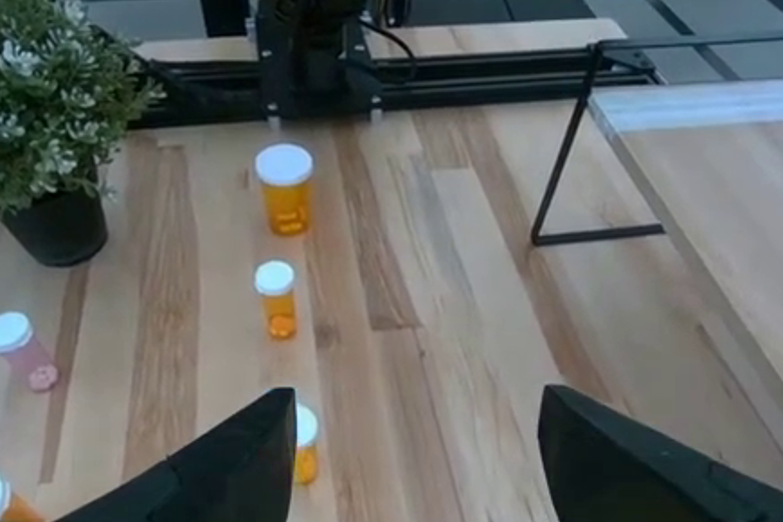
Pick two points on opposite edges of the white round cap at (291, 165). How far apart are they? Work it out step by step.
True span ≈ 4.5 cm
Edge pixels: (256, 165), (312, 165)
Apparent span = 312 − 256 = 56 px
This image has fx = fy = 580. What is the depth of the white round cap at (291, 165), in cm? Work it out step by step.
Depth = focal length × true span ÷ apparent span = 580 × 4.5 ÷ 56 = 46.6 cm
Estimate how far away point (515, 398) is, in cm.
41.8
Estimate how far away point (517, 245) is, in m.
0.51
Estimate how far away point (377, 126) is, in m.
0.62
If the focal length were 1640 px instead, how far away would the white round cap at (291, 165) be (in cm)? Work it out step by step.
Depth = focal length × true span ÷ apparent span = 1640 × 4.5 ÷ 56 = 131.8 cm
